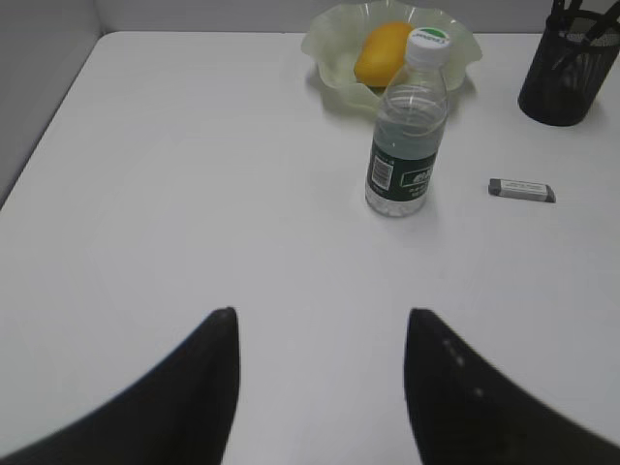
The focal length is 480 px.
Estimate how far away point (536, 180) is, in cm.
49.3
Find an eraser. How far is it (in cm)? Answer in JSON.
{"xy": [502, 188], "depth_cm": 47.2}
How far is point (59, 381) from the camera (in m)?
0.351
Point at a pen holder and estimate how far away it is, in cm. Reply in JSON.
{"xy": [569, 68], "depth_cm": 50.3}
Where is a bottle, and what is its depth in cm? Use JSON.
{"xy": [410, 123], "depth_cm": 38.1}
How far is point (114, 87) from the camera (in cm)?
59.4
